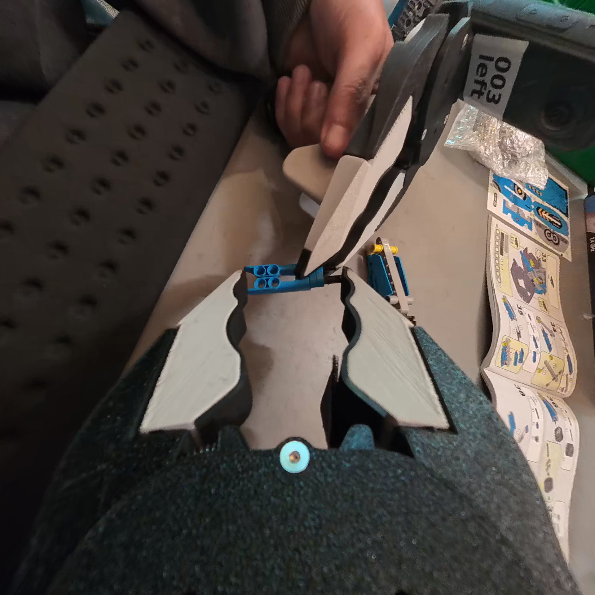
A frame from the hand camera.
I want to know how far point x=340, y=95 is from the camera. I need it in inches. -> 5.1 in.
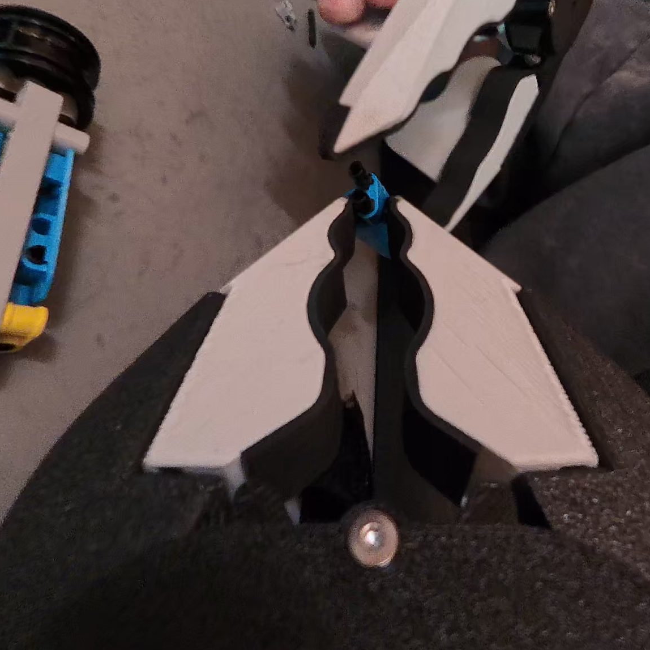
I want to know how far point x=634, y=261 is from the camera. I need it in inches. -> 10.3 in.
